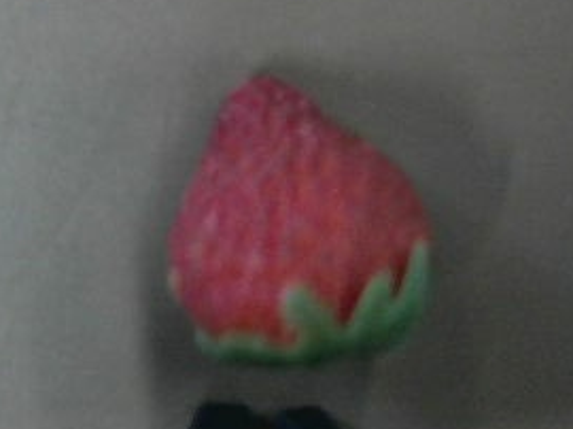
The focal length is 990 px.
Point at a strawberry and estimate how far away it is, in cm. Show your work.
Pixel: (300, 236)
Endpoints: (185, 191), (425, 294)
Apparent span = √((425 - 185)² + (294 - 191)²) = 261 px
Actual span ≈ 3.4 cm
Distance from the camera = focal length × actual span / apparent span = 990 × 3.4 / 261 = 12.9 cm
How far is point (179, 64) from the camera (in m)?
0.13
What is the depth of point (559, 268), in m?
0.14
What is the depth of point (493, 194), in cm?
13.7
